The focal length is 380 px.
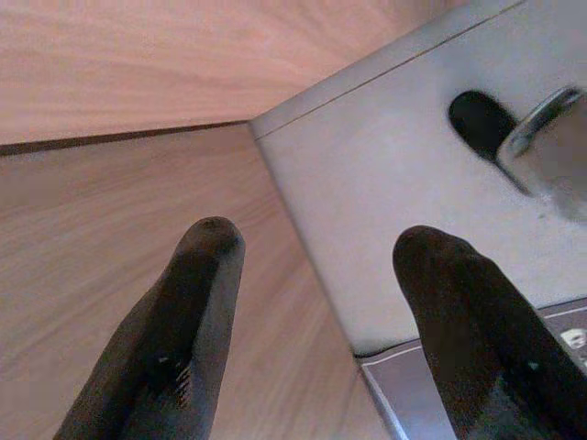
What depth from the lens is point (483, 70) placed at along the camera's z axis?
0.551 metres

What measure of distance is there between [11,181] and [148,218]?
129mm

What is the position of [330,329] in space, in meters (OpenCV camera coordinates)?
(0.066, 0.220, 0.729)

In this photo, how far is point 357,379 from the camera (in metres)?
0.760

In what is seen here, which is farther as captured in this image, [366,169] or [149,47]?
[366,169]

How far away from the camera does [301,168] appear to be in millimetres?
700

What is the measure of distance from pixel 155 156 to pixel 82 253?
152 mm

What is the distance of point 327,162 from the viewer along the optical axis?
679 mm

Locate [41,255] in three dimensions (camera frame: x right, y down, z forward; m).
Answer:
(-0.203, 0.030, 0.293)

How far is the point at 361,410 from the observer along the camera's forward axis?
74.7 cm

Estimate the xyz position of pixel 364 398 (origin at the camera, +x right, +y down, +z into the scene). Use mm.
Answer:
(139, 373, 764)

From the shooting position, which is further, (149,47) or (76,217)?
(76,217)

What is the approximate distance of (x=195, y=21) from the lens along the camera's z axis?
0.220m

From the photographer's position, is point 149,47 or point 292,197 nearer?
point 149,47

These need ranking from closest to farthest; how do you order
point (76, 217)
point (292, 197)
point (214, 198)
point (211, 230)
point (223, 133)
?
point (211, 230), point (76, 217), point (214, 198), point (223, 133), point (292, 197)

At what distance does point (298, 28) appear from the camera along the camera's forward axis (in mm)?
319

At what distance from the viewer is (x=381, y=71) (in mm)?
599

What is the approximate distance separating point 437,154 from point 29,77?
21.84 inches

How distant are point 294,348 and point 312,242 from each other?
8.78 inches

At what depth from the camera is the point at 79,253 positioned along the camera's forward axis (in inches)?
12.59

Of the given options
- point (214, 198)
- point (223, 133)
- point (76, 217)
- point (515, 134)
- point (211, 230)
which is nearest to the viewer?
point (211, 230)

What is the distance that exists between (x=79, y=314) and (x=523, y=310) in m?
0.333

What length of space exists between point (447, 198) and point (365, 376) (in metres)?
0.406
